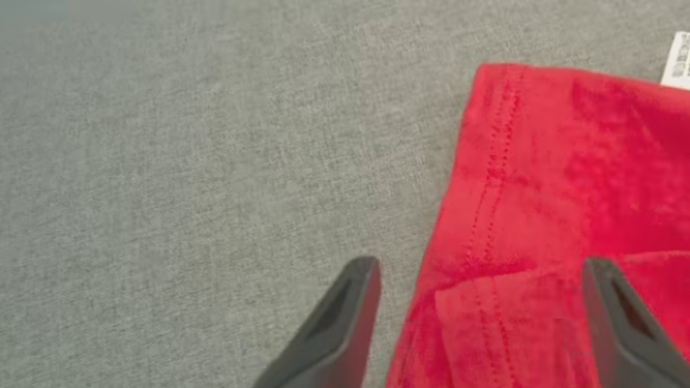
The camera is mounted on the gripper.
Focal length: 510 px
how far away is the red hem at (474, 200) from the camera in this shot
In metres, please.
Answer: 0.16
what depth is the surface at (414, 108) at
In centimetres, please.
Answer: 19
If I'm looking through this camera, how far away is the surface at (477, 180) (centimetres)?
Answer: 16
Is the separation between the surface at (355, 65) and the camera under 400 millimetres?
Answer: yes
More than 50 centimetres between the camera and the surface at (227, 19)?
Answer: no
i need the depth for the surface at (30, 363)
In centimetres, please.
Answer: 19
